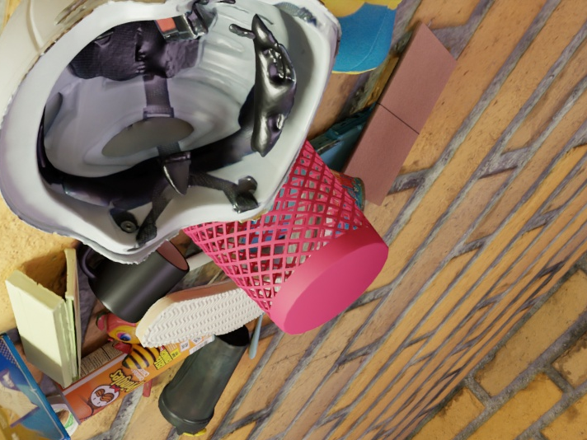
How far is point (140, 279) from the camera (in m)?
0.81
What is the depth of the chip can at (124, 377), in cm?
102.3
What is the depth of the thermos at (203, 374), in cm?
121.6
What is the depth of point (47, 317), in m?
0.81
